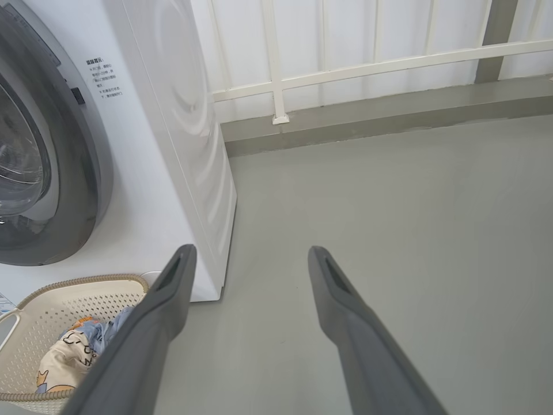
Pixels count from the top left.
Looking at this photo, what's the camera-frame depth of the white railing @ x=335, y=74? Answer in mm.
around 1128 mm
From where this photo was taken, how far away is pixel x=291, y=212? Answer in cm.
around 82.5 cm
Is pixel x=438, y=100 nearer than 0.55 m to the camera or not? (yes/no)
no
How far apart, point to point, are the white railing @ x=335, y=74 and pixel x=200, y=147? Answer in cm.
around 78.9 cm
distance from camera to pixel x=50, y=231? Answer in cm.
around 41.3 cm
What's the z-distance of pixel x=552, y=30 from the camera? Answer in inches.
around 41.0 in
